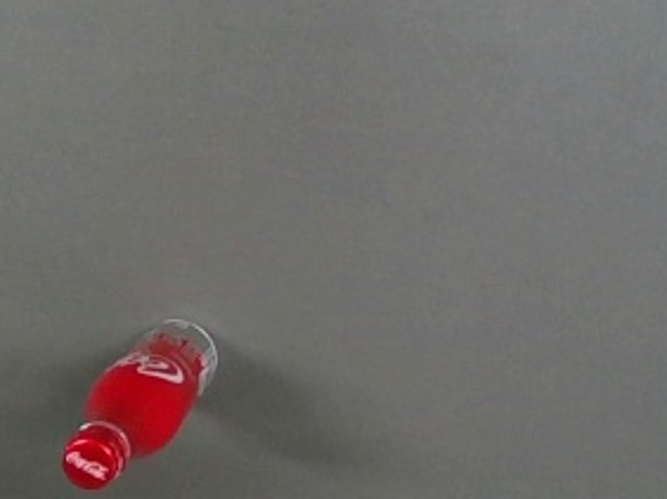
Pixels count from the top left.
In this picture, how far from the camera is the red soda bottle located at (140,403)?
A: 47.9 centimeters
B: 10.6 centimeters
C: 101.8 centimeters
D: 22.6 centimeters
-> A
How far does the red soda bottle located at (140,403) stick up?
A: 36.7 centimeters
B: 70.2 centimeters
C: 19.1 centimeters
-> C
